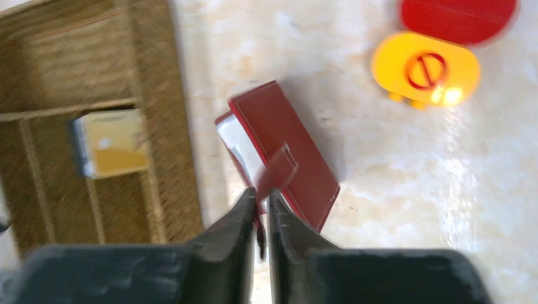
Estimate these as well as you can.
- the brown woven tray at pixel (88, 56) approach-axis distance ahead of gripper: 0.216 m.
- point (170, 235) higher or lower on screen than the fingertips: Lower.
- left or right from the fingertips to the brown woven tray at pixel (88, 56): Left.
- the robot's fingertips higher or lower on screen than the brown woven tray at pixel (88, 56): Lower.
